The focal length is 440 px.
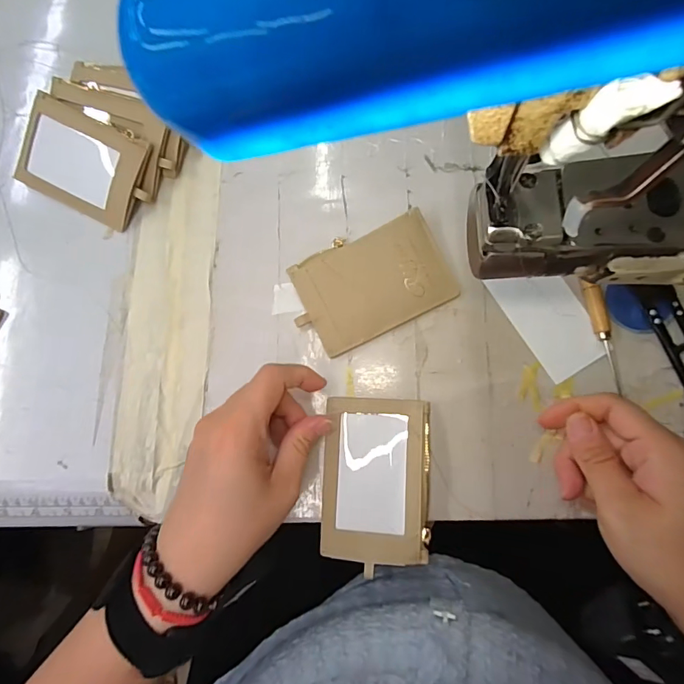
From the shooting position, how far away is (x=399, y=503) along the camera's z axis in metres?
0.30

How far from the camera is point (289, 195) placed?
0.35 m

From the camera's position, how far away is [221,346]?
342mm

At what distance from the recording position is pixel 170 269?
35.5cm

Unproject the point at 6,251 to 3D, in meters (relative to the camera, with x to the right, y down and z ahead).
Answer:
(-0.282, -0.076, 0.374)

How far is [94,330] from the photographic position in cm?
35.2

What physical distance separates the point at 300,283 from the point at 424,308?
0.09m

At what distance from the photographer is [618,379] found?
312 mm

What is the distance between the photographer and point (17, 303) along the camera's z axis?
14.25 inches

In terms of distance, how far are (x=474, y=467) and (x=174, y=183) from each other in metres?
0.33

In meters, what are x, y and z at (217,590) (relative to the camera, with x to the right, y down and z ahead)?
(-0.068, 0.136, 0.244)

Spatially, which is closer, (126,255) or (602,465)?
(602,465)

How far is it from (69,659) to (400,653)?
198mm

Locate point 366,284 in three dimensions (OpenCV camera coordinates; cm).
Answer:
(1.8, -4.3, 32.7)

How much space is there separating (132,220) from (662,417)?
0.43m

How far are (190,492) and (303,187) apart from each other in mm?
238

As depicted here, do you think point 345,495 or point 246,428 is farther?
point 345,495

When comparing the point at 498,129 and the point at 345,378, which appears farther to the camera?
the point at 345,378

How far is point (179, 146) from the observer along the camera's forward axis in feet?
1.18

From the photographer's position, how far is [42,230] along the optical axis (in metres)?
0.38

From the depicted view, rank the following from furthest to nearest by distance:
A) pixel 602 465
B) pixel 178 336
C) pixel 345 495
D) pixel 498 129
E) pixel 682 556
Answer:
pixel 178 336 → pixel 345 495 → pixel 602 465 → pixel 682 556 → pixel 498 129

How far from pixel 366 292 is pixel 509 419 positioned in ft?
0.46

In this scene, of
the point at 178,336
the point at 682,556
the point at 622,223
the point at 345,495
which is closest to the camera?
the point at 622,223
